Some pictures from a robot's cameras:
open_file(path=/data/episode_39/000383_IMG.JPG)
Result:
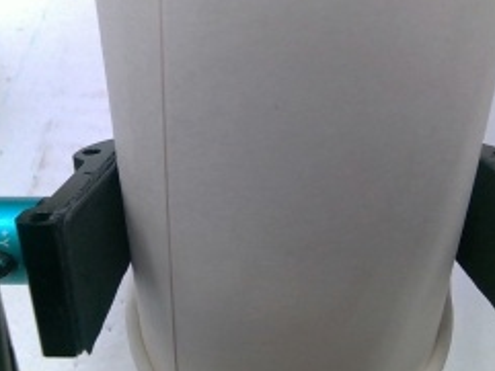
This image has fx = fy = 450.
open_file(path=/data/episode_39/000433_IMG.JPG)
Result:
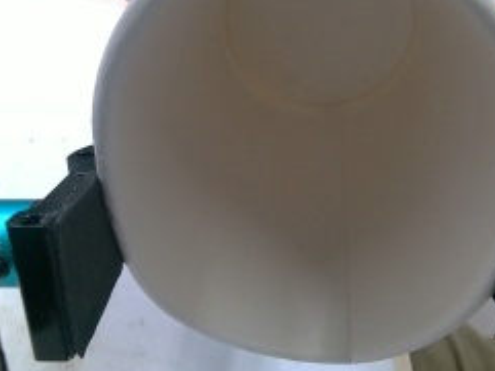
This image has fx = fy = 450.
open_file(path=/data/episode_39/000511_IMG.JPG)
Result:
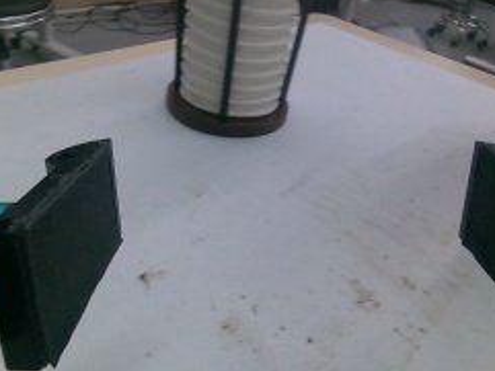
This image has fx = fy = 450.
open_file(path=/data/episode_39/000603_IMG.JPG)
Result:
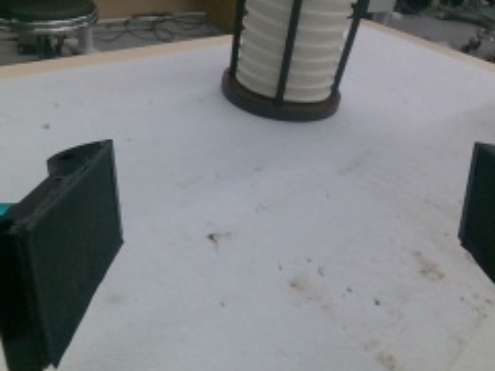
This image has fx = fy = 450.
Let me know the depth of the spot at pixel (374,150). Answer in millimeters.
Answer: 345 mm
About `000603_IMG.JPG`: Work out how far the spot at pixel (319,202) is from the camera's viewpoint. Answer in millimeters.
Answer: 279 mm
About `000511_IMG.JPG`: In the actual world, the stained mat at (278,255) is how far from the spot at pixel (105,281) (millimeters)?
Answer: 95 mm
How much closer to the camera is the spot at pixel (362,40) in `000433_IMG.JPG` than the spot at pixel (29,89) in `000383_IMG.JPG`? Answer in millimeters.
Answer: 143 mm
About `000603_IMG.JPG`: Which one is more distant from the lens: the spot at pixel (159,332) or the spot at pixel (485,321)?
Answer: the spot at pixel (485,321)
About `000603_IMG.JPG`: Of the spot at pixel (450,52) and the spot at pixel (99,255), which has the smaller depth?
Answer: the spot at pixel (99,255)
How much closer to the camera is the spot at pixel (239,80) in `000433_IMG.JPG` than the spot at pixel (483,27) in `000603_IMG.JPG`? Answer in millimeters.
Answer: 3349 mm
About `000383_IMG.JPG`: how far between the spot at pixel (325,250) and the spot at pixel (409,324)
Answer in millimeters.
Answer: 26 mm
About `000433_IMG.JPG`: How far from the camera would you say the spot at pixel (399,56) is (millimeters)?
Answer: 120 mm
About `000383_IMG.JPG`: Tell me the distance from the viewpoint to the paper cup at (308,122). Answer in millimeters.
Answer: 55 mm
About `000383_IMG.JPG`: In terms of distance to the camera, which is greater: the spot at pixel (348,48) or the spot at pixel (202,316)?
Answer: the spot at pixel (202,316)
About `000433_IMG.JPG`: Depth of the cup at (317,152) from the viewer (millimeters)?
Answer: 136 mm
